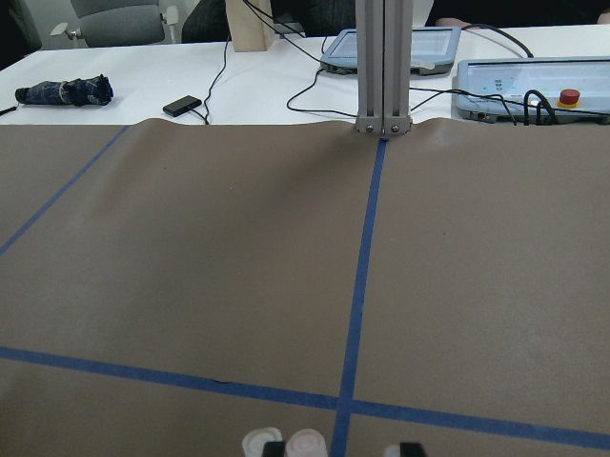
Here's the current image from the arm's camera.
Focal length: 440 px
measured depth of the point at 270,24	117.2 centimetres
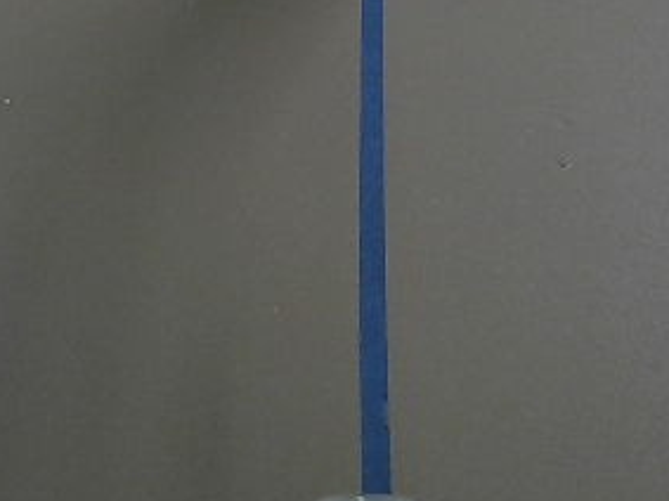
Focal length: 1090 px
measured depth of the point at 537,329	39.2 centimetres
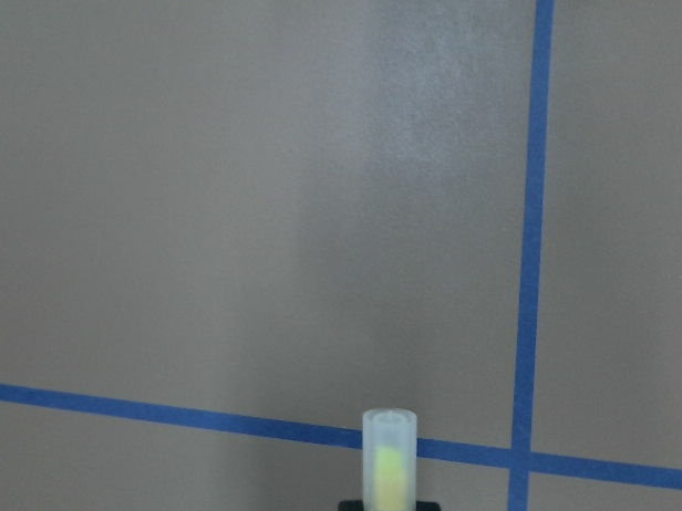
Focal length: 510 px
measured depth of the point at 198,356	29.7 centimetres
